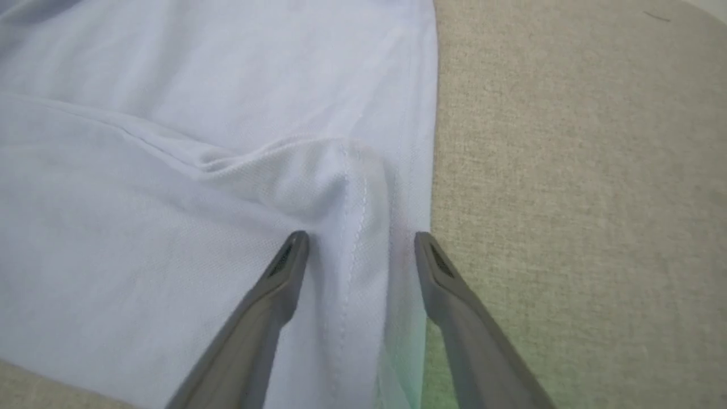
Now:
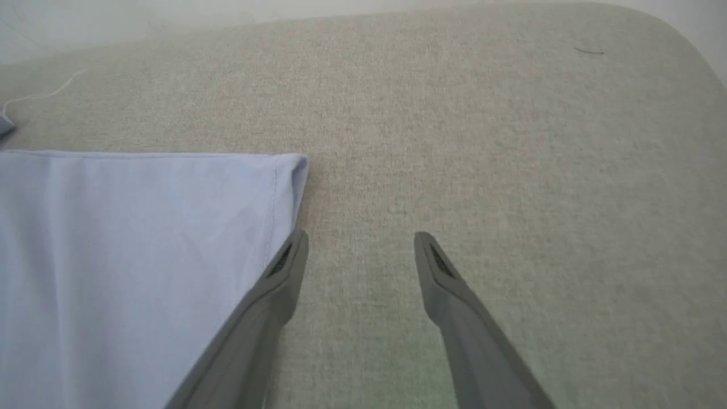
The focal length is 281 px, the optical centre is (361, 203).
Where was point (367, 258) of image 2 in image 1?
[463, 124]
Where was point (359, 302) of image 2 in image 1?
[455, 156]
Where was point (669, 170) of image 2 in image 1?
out of view
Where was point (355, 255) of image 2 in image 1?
[451, 120]
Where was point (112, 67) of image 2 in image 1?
out of view
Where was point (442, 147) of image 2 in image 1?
[533, 54]
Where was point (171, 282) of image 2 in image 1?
[256, 113]
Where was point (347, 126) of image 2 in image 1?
[440, 22]
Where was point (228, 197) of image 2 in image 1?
[319, 55]
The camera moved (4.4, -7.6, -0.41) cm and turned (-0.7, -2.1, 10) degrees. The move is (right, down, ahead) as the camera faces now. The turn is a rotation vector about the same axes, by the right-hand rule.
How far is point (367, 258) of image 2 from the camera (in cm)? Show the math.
In image 1: (463, 124)
Lens distortion: small
With the camera's turn undone = (463, 124) rotated by (0.7, 2.1, -10) degrees = (459, 101)
Parallax in y = 101 - 258 = -157 px
Pixels from centre = 101 - 203 = -102 px
Depth = (focal length × move down - pixels from centre × move ahead) / parallax = (281 × (-7.6) - (-102) × (-0.41)) / (-157) = (-2135.6 - 41.82) / (-157) = -2177.42 / (-157) = 13.9 cm
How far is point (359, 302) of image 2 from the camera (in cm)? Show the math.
In image 1: (455, 156)
Lens distortion: small
With the camera's turn undone = (455, 156) rotated by (0.7, 2.1, -10) degrees = (457, 135)
Parallax in y = 135 - 302 = -167 px
Pixels from centre = 135 - 203 = -68 px
Depth = (focal length × move down - pixels from centre × move ahead) / parallax = (281 × (-7.6) - (-68) × (-0.41)) / (-167) = (-2135.6 - 27.88) / (-167) = -2163.48 / (-167) = 13.0 cm
